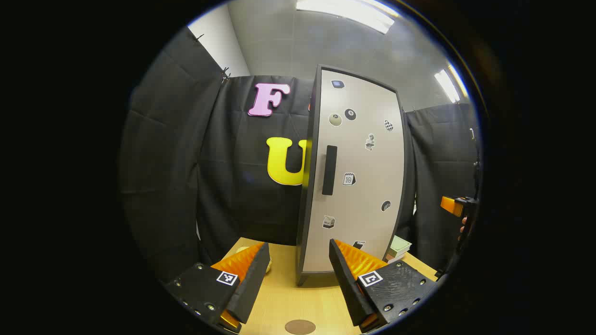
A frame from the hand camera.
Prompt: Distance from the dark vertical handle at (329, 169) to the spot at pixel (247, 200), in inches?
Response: 25.3 in

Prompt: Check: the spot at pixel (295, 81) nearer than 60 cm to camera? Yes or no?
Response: no

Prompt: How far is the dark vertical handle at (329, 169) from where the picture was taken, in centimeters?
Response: 42.1 cm

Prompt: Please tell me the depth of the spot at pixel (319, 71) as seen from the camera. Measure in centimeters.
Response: 45.5 cm

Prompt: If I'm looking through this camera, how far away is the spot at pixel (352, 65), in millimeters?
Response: 1499 mm

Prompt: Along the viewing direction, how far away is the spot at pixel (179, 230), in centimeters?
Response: 66.9 cm

